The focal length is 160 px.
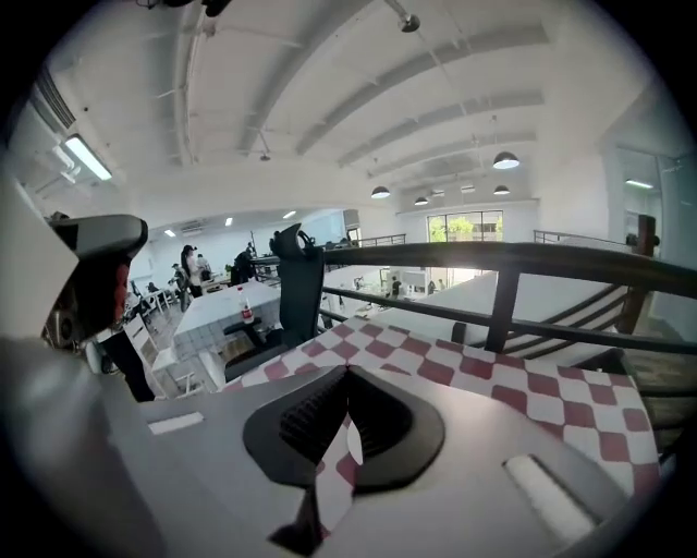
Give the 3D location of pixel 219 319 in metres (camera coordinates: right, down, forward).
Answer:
(-0.784, 0.222, 0.831)

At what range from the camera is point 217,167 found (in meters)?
2.64

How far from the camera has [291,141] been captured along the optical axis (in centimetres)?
303.8

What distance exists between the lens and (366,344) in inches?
19.76

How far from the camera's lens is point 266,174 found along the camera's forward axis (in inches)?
133.41

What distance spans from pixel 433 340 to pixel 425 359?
8.7 cm

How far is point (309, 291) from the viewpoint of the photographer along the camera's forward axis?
2.354ft

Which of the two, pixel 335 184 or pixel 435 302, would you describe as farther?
pixel 335 184

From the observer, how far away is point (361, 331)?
1.897 feet

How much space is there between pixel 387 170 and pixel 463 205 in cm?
283.7

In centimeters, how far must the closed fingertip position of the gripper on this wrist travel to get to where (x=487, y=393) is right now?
37.0

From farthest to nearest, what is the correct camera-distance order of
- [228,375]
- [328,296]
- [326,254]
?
[328,296] > [326,254] > [228,375]

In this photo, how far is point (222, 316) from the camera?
0.86 meters

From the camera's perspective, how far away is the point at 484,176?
3.88 metres

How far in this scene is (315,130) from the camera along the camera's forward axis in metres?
2.87

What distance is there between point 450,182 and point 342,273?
4951 millimetres

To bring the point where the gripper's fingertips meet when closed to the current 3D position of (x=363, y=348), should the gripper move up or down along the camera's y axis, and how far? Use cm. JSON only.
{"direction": "down", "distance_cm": 14.9}

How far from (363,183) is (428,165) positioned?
2271 mm

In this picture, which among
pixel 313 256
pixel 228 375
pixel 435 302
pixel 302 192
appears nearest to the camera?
pixel 228 375

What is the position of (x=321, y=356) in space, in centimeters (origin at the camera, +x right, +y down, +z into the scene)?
(-8.4, 22.4, 47.2)

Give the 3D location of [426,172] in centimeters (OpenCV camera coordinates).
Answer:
(263.6, -379.0, 475.0)

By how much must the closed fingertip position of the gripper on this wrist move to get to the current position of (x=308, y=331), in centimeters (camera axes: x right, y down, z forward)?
(-18.2, 17.4, 62.9)

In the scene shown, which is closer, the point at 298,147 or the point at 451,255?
the point at 451,255

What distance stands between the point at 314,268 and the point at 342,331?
0.29m

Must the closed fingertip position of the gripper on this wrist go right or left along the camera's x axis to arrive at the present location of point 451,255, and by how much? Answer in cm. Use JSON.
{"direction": "right", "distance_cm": 29.9}

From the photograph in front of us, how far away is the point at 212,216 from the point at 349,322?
4049 mm

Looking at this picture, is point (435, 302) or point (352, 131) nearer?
point (435, 302)
